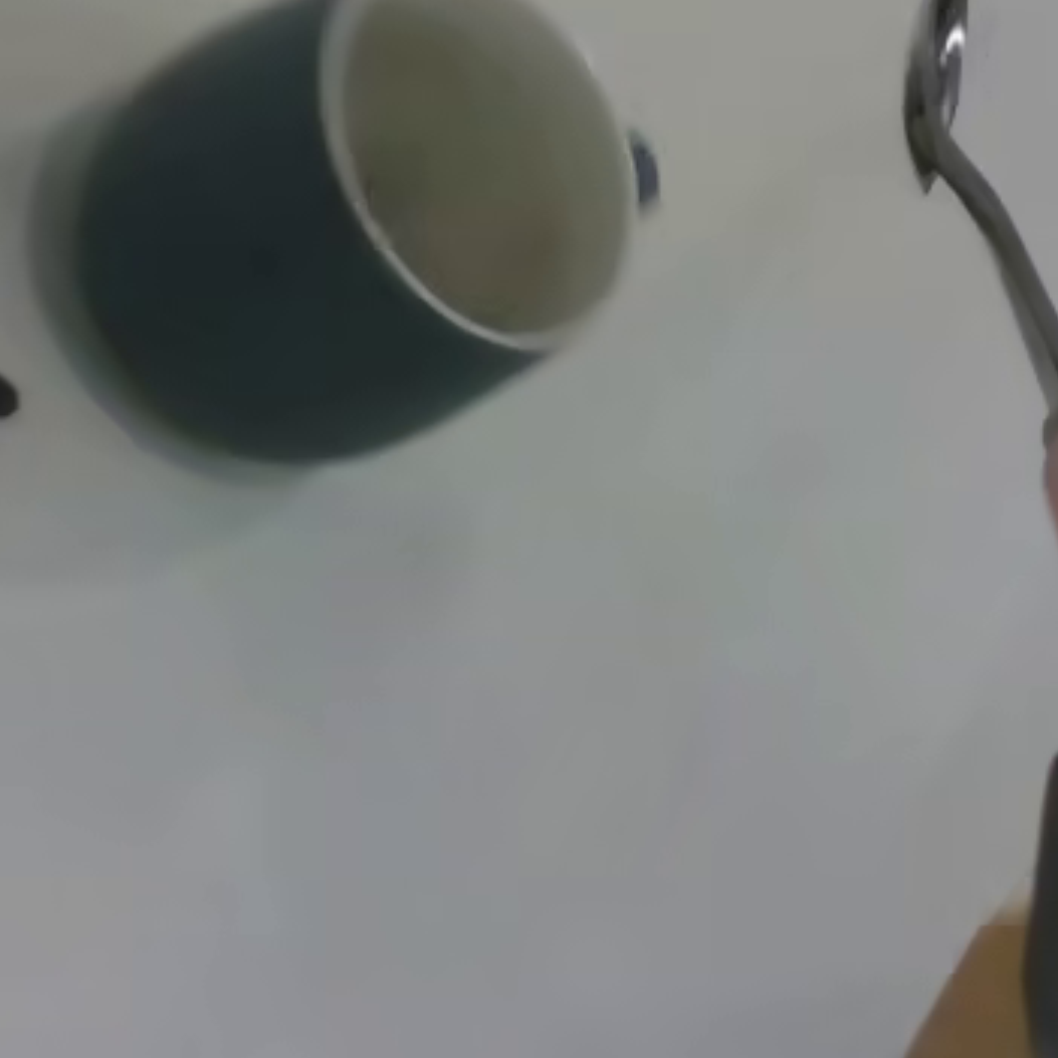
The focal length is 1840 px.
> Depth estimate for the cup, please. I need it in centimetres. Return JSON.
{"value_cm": 34.0}
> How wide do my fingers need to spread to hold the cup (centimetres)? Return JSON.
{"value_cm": 11.8}
